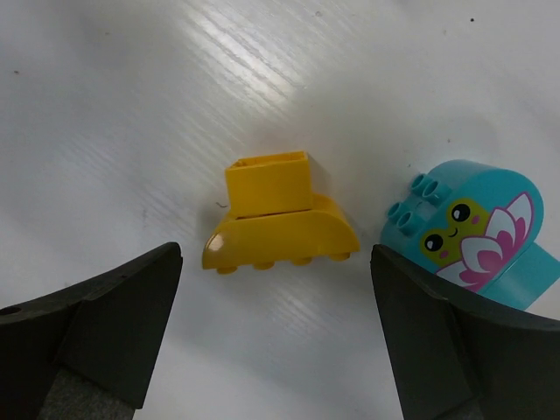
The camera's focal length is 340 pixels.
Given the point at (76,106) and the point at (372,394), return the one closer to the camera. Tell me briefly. The point at (76,106), by the look of it.
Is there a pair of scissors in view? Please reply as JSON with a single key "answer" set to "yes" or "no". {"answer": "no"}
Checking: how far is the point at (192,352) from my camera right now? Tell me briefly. 18.4 cm, roughly.
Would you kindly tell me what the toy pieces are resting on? A pale, shiny surface
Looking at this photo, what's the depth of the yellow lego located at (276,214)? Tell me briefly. 13.2 cm or so.
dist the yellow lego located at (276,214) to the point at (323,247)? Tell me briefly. Close to 2.2 cm.
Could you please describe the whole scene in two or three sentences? Two dark gripper fingers reach in from the bottom corners over a pale, slightly shiny surface. Between and just beyond them lies a yellow toy brick piece with studs along its lower edge. To the right is a teal toy block decorated with a smiling face and pink and white petals.
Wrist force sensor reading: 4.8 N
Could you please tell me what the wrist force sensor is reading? 4.8 N
